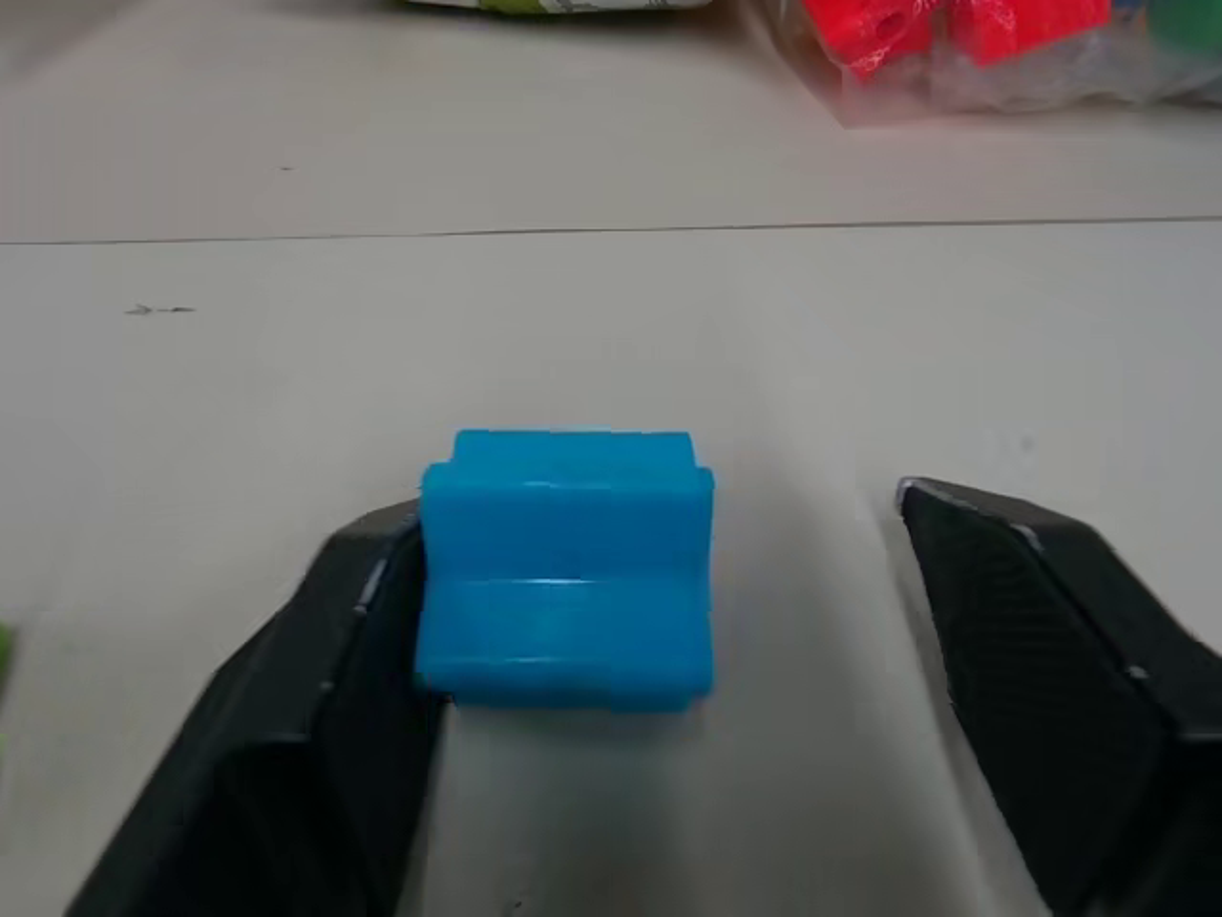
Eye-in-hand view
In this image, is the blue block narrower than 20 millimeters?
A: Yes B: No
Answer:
B
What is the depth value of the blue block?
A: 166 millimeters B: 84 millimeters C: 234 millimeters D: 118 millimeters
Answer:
B
